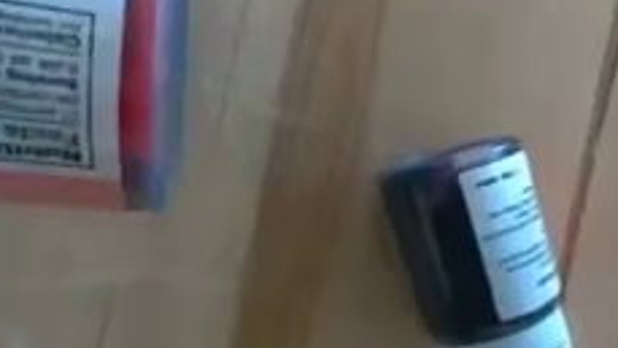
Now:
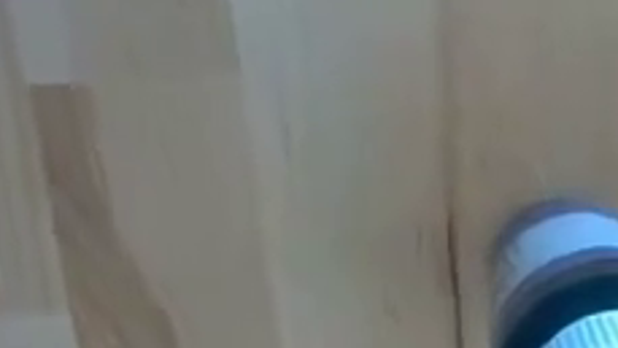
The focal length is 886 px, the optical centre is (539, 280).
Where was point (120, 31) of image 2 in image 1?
out of view
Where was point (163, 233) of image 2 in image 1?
out of view
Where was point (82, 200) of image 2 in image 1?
out of view
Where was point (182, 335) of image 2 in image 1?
out of view
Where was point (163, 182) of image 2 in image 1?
out of view
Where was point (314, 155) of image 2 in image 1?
out of view
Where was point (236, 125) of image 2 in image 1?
out of view
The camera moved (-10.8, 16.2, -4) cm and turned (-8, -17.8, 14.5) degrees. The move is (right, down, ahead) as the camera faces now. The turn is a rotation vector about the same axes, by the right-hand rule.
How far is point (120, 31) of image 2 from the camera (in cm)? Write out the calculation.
In image 1: out of view, so can't triangulate
Depth by eye: about 17.7 cm
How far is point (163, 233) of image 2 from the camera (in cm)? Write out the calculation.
In image 1: out of view, so can't triangulate
Depth by eye: about 18.5 cm
